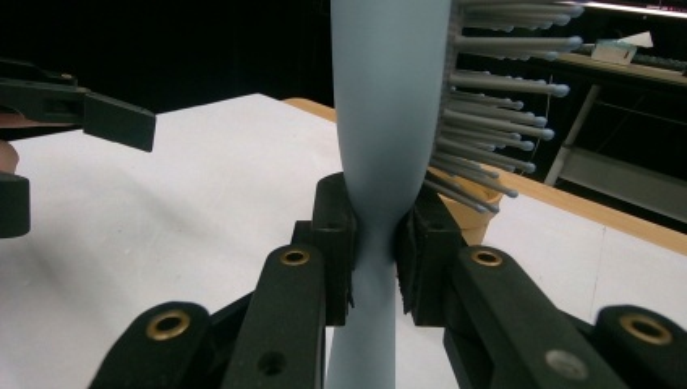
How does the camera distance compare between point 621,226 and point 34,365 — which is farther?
point 621,226

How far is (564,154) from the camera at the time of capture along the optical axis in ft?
4.707

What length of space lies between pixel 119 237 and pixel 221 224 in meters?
0.072

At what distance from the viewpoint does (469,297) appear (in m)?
0.064

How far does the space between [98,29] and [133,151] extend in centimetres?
81.9

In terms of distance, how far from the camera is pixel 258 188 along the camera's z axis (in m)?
0.339

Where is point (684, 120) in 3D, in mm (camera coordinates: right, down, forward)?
(1191, -256, 1221)

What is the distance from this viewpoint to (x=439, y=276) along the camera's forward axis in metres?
0.076

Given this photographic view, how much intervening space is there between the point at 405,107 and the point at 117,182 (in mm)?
334

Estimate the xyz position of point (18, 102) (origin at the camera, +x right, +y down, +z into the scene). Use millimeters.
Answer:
(-163, -46, 176)

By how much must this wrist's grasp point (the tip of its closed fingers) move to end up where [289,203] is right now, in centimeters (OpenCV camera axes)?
(-5.8, 0.2, 21.0)

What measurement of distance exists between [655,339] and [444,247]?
0.115ft

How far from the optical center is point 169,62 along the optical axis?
1.118 metres

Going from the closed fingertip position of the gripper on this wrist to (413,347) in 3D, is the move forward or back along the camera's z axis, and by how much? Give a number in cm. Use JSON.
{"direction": "forward", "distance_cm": 9.4}

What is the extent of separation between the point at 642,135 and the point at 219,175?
5.203 feet

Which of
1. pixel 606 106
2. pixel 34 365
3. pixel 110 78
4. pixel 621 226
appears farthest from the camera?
pixel 606 106

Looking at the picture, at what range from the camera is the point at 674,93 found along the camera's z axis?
2.704 ft

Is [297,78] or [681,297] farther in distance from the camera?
[297,78]

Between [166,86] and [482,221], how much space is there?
3.906 feet

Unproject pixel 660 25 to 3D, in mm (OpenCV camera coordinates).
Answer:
(1063, -566, 1175)

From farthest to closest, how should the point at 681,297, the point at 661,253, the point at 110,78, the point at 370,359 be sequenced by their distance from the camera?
the point at 110,78 → the point at 661,253 → the point at 681,297 → the point at 370,359

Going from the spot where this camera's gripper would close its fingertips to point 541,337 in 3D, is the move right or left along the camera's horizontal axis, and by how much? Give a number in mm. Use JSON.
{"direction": "right", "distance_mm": 19}

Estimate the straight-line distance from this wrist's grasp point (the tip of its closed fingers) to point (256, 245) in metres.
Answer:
0.176

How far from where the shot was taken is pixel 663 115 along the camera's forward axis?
1253 millimetres

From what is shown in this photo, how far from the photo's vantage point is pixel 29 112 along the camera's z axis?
18.1 cm

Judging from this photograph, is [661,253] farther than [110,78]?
No

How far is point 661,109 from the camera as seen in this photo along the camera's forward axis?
4.108 ft
